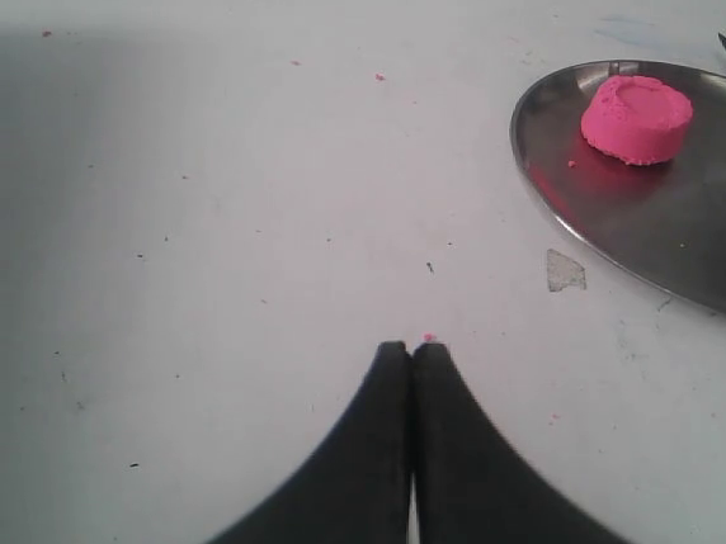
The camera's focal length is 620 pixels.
[INFO] fingers to the pink dough near (636, 119) forward along the gripper's pointing direction: 0.294 m
[INFO] claw tip to the plate near (712, 225) distance: 0.318 m
[INFO] sideways alignment to the pink dough near (636, 119): right 0.145 m
